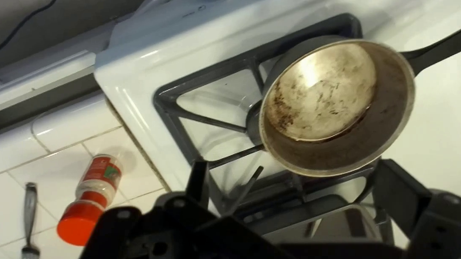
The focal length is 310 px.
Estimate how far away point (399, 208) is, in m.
0.136
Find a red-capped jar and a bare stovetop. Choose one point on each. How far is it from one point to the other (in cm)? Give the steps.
Red-capped jar: pixel (92, 196), depth ≈ 34.9 cm
Bare stovetop: pixel (441, 117), depth ≈ 45.1 cm
Offset across the image ≈ 46.8 cm
Depth offset = 45.1 - 34.9 = 10.2 cm
Distance = √(offset across the image² + depth offset²) = √(46.8² + 10.2²) = 47.9 cm
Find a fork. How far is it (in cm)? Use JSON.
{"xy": [28, 220], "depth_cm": 44.9}
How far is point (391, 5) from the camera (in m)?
0.355
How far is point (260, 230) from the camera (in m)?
0.433
